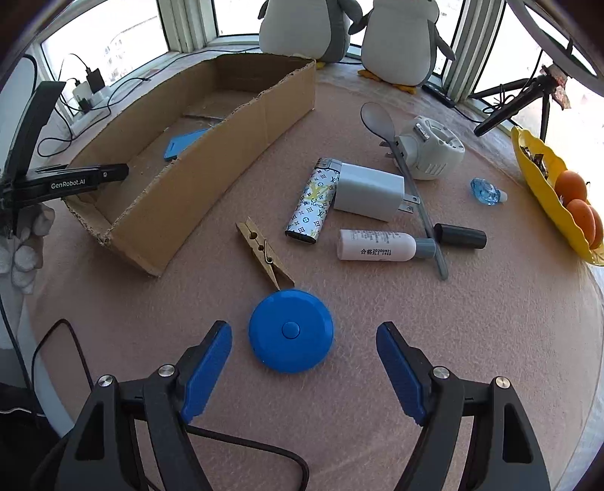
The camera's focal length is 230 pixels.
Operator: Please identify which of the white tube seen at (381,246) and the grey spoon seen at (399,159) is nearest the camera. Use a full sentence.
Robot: For the white tube seen at (381,246) versus the grey spoon seen at (399,159), closer to the camera is the white tube.
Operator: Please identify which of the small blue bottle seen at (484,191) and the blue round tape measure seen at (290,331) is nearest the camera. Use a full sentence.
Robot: For the small blue bottle seen at (484,191) versus the blue round tape measure seen at (290,331), closer to the camera is the blue round tape measure.
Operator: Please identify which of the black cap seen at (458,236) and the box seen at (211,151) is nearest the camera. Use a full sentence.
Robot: For the black cap seen at (458,236) versus the box seen at (211,151), closer to the camera is the box.
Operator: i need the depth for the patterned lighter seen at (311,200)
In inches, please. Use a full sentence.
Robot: The depth of the patterned lighter seen at (311,200) is 6.6 inches.
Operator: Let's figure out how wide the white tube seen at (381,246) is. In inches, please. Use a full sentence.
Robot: The width across the white tube seen at (381,246) works out to 0.8 inches.
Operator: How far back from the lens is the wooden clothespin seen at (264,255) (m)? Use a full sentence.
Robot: In camera coordinates, the wooden clothespin seen at (264,255) has a depth of 0.149 metres.
